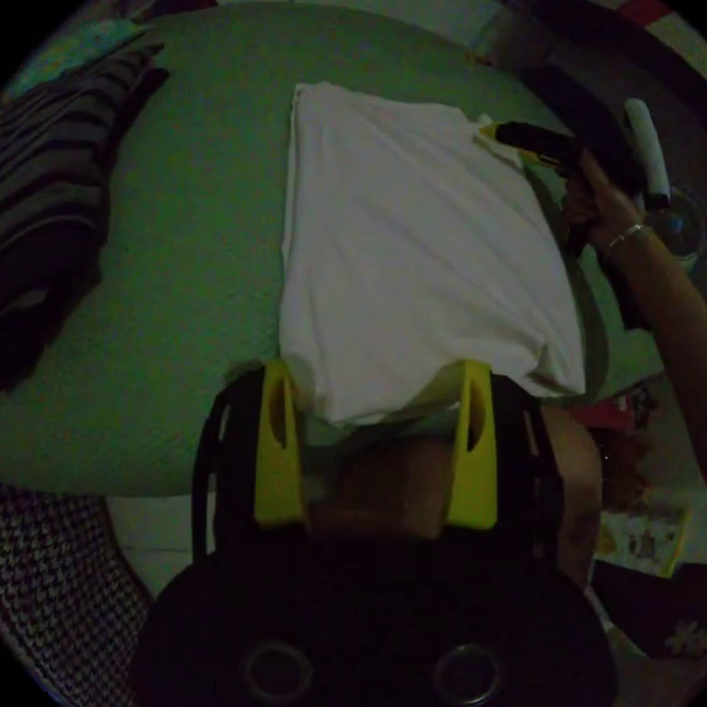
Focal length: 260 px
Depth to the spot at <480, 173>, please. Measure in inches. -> Approx. 12.3in
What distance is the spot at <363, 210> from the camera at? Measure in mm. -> Approx. 253mm
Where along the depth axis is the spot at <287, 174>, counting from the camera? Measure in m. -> Approx. 0.240m
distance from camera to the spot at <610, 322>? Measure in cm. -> Approx. 35.1cm
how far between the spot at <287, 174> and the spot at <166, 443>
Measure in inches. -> Approx. 11.2in
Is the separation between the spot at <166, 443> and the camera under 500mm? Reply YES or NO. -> YES
